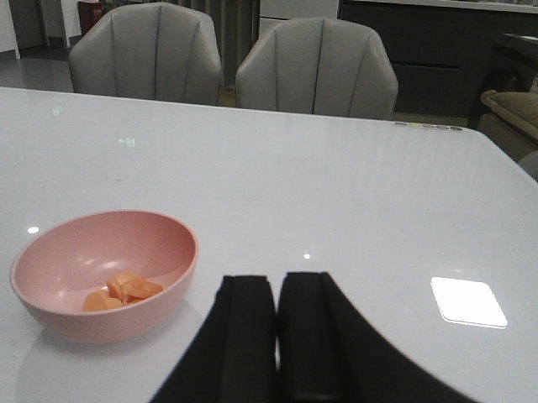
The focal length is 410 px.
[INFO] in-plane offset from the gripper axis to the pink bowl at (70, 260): 16.8 centimetres left, 10.5 centimetres down
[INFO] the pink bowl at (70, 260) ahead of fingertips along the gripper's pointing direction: 20.6 centimetres
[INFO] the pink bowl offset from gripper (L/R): 16.8 centimetres left
